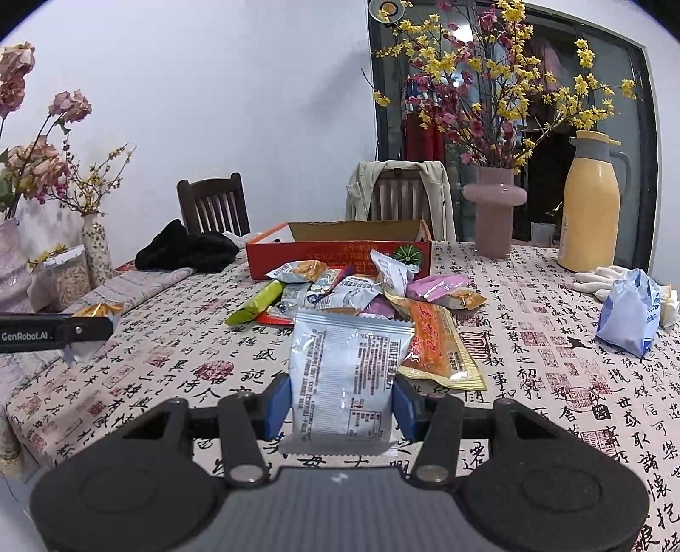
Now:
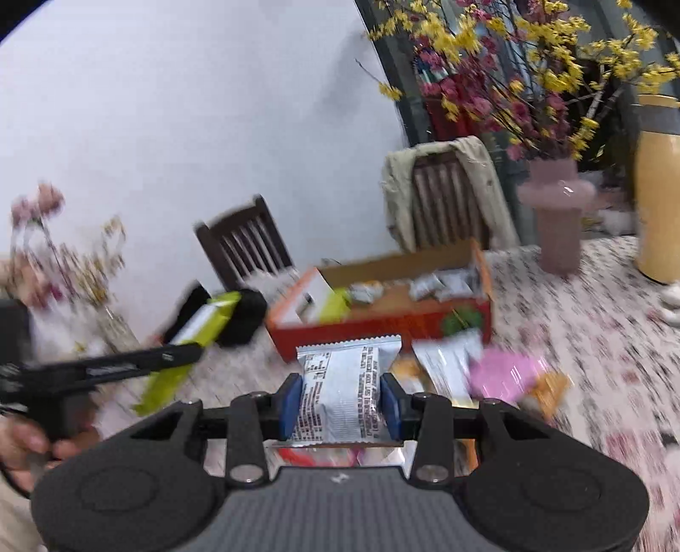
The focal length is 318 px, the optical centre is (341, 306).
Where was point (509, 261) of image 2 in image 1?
[448, 246]
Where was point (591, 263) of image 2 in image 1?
[517, 255]
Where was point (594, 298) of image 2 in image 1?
[516, 271]
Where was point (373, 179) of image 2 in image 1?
[339, 186]
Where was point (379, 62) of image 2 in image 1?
[373, 78]
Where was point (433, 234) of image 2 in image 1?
hidden
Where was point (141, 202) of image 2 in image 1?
[141, 144]
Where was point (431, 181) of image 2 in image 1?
[392, 193]
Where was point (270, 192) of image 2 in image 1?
[246, 173]
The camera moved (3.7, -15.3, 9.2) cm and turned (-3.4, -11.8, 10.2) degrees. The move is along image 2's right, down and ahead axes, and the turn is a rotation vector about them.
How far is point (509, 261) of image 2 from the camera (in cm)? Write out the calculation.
In image 1: (448, 246)
Lens distortion: too large to triangulate
Depth ≈ 55.3 cm
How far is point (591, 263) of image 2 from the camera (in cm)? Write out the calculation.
In image 1: (517, 255)
Lens distortion: too large to triangulate
Depth ≈ 44.5 cm
